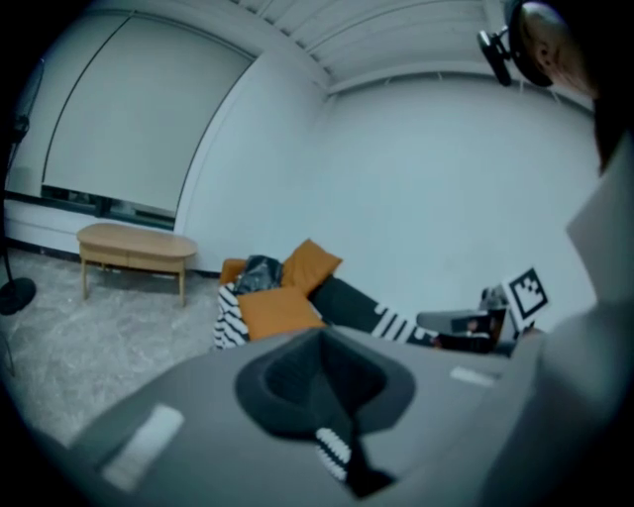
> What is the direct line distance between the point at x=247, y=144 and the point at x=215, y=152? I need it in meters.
0.310 meters
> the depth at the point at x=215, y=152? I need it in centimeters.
103.2 centimeters
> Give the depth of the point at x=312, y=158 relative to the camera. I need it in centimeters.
147.7 centimeters
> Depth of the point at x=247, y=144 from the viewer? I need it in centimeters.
116.7 centimeters
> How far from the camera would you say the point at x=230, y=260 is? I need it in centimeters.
91.0 centimeters
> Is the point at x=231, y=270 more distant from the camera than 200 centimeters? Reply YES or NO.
NO
